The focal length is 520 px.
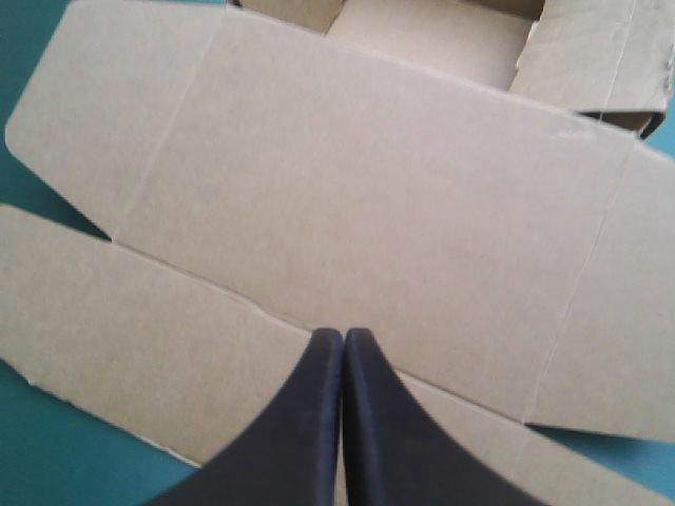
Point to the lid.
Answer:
(348, 201)

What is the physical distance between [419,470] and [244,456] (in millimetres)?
23

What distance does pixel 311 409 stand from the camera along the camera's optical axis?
83mm

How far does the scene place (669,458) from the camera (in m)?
0.30

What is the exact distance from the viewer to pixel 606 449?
12.08 inches

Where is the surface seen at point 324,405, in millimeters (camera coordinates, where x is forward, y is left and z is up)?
(85, 2, -29)

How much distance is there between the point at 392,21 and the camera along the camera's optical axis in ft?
1.57

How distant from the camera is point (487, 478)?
0.215ft

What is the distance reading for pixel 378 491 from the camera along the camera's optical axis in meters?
0.06

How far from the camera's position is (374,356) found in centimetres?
10.3

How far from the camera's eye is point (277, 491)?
0.199 feet

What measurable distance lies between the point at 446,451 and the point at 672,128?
1.442ft

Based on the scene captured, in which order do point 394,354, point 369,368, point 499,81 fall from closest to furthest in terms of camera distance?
point 369,368, point 394,354, point 499,81

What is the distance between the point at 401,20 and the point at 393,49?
0.04 metres

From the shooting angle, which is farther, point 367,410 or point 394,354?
point 394,354

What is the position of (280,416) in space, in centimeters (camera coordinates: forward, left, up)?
(8.1, 0.9, -2.9)

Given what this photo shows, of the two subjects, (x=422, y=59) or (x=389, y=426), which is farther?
(x=422, y=59)

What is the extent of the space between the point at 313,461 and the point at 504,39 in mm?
468
